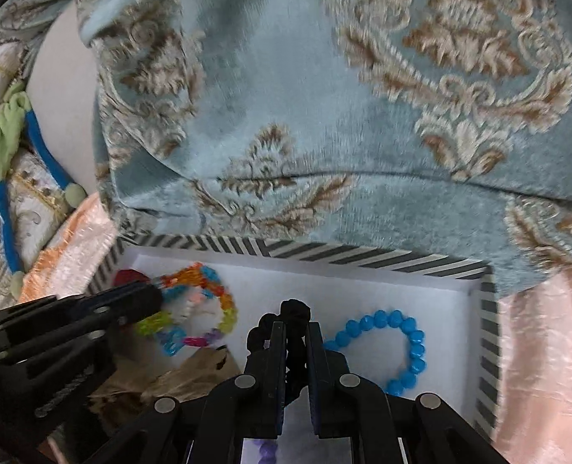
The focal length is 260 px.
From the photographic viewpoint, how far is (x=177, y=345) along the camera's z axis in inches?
6.69

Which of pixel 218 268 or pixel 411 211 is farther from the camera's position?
pixel 218 268

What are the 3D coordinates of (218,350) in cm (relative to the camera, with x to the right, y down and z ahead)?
(-4.6, 7.9, 15.8)

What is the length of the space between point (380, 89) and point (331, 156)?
6.9cm

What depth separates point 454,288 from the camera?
0.458ft

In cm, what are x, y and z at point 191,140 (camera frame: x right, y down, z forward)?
(-10.8, -10.9, 27.6)

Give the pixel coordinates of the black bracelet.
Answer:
(294,309)

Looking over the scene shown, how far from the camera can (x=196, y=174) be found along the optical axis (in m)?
0.29

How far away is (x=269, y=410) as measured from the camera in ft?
0.20

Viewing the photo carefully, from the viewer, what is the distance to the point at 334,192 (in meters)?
0.20

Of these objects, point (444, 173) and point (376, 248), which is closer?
point (376, 248)

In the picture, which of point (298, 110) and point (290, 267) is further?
point (298, 110)

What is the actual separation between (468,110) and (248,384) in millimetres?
218

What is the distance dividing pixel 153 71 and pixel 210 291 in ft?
0.88

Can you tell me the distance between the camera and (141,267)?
0.24 m

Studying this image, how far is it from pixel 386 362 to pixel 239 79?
25.4 cm

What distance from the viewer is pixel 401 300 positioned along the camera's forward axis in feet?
0.49

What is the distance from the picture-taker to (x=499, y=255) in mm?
141
